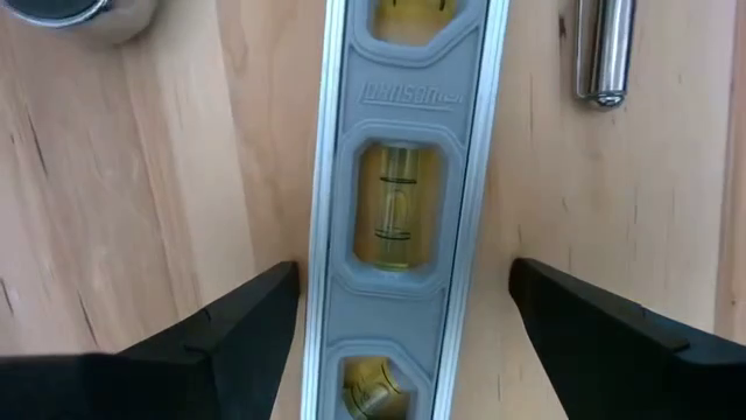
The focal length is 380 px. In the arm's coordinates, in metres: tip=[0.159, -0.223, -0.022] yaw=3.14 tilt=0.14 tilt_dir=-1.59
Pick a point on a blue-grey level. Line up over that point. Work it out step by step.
Blue-grey level: at (402, 210)
Going straight down, the gripper lands at: (411, 279)
Gap right in the picture ≈ -0.004 m
Gap up in the picture ≈ 0.024 m
Picture right, in the arm's axes = (cos(yaw), sin(yaw)) = (cos(3.14), sin(3.14)) = (-1.000, 0.002)
Picture up, in the arm's axes = (-sin(yaw), cos(yaw)) = (-0.002, -1.000)
Move = gap right × picture right + gap up × picture up = -0.004 × (-1.000, 0.002) + 0.024 × (-0.002, -1.000) = (0.004, -0.024) m
Target = tip + move = (0.159, -0.223) + (0.004, -0.024) = (0.163, -0.247) m
Distance to move = √(0.004² + (-0.024)²) = 0.024 m
Lined up before the move (within 0.02 m)? 0.024 ≥ 0.02, so no
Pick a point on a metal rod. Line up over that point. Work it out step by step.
Metal rod: at (606, 53)
Going straight down, the gripper lands at: (411, 279)
Gap right in the picture ≈ 0.041 m
Gap up in the picture ≈ 0.058 m
Picture right, in the arm's axes = (cos(yaw), sin(yaw)) = (cos(3.14), sin(3.14)) = (-1.000, 0.002)
Picture up, in the arm's axes = (-sin(yaw), cos(yaw)) = (-0.002, -1.000)
Move = gap right × picture right + gap up × picture up = 0.041 × (-1.000, 0.002) + 0.058 × (-0.002, -1.000) = (-0.041, -0.058) m
Target = tip + move = (0.159, -0.223) + (-0.041, -0.058) = (0.118, -0.281) m
Distance to move = √((-0.041)² + (-0.058)²) = 0.071 m
Lined up before the move (within 0.02 m)? 0.071 ≥ 0.02, so no
